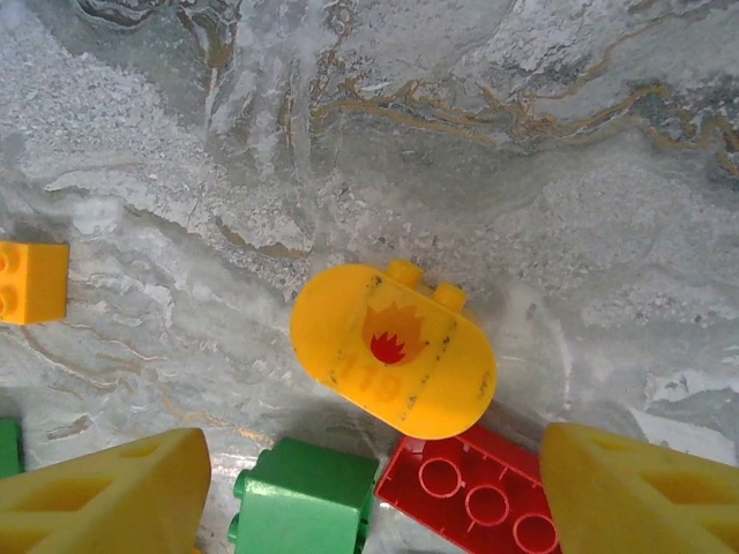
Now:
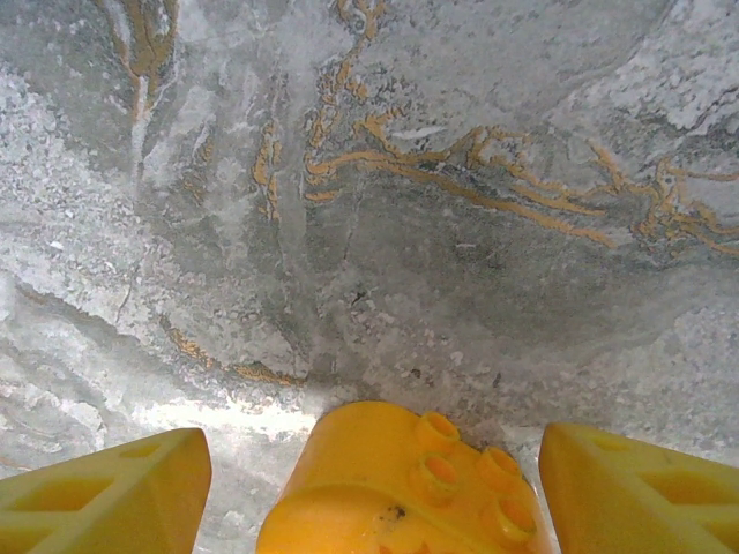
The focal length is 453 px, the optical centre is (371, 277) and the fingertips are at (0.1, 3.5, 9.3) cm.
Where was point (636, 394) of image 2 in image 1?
[525, 241]
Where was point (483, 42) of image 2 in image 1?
[410, 32]
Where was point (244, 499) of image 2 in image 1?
[267, 349]
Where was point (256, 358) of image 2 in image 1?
[278, 240]
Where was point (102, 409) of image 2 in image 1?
[172, 289]
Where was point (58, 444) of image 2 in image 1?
[139, 320]
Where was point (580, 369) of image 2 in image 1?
[487, 228]
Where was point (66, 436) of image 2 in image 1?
[145, 313]
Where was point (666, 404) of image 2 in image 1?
[546, 246]
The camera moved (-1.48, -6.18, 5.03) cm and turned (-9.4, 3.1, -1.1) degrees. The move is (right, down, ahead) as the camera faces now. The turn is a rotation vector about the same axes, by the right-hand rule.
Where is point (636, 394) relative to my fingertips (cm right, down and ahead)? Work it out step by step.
In image 1: (525, 241)
Lens distortion: small
With the camera's turn undone = (525, 241) rotated by (9.4, -3.1, 1.1) degrees = (503, 169)
Shift in y = 169 - 394 = -225 px
Pixels from centre = 169 - 277 = -108 px
Depth = (focal length * move down - pixels from centre * move ahead) / shift = (453 * (-6.18) - (-108) * 5.03) / (-225) = (-2799.54 - (-543.24)) / (-225) = -2256.3 / (-225) = 10.0 cm
Right of the camera = (x - centre x) * depth / focal length = (636 - 371) * 10.0 / 453 = 5.8 cm
Down from the camera = (y - centre y) * depth / focal length = (394 - 277) * 10.0 / 453 = 2.6 cm
Offset = (right, down, depth) - fingertips = (5.8, 2.6, 10.0) - (0.1, 3.5, 9.3) = (5.7, -0.9, 0.7) cm
Between the fingers? no
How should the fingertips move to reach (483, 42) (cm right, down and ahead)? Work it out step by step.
In image 1: (410, 32)
Lens distortion: small
With the camera's turn undone = (410, 32) rotated by (9.4, -3.1, 1.1) degrees = (394, -73)
Shift in y = -73 - 42 = -115 px
Pixels from centre = -73 - 277 = -350 px
Depth = (focal length * move down - pixels from centre * move ahead) / shift = (453 * (-6.18) - (-350) * 5.03) / (-115) = (-2799.54 - (-1760.5)) / (-115) = -1039.04 / (-115) = 9.0 cm
Right of the camera = (x - centre x) * depth / focal length = (483 - 371) * 9.0 / 453 = 2.2 cm
Down from the camera = (y - centre y) * depth / focal length = (42 - 277) * 9.0 / 453 = -4.7 cm
Offset = (right, down, depth) - fingertips = (2.2, -4.7, 9.0) - (0.1, 3.5, 9.3) = (2.1, -8.2, -0.3) cm
Between the fingers? no
